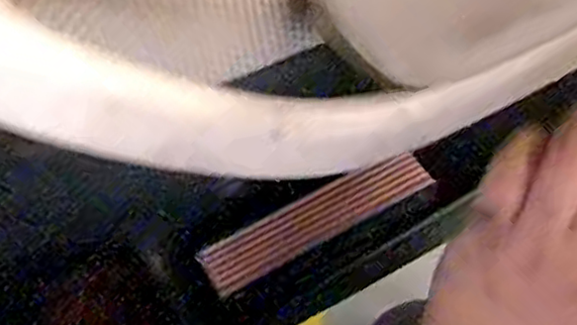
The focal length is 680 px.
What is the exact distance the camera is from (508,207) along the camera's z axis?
273 millimetres

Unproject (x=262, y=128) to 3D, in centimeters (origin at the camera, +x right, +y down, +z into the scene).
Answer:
(-1.0, -1.3, 26.6)

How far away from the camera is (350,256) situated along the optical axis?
0.502 m

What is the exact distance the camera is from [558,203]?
26.2 centimetres

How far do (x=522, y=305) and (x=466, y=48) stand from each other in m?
0.117

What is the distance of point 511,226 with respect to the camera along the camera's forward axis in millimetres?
270

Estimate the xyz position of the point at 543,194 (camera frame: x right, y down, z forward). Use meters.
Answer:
(0.102, 0.013, 0.265)

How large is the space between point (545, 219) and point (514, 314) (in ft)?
0.148

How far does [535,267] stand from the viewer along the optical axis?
26.7 centimetres

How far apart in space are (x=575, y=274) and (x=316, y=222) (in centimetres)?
24.4

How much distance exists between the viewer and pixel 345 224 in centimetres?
49.1

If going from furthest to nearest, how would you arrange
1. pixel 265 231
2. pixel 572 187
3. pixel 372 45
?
pixel 265 231, pixel 372 45, pixel 572 187

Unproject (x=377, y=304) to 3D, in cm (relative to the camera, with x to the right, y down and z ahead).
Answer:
(11.2, 17.9, 84.6)

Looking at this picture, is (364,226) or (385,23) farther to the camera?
(364,226)

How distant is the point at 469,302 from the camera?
0.287 meters

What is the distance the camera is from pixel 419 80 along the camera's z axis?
0.300 metres

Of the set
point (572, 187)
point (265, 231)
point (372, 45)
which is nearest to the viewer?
point (572, 187)

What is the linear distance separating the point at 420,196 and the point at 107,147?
0.296 meters

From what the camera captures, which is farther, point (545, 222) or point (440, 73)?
point (440, 73)

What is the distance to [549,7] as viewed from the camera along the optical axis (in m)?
0.315

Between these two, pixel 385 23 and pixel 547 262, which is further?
pixel 385 23

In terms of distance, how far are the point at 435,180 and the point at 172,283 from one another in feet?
0.658

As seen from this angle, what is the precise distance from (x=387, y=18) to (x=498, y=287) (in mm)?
126
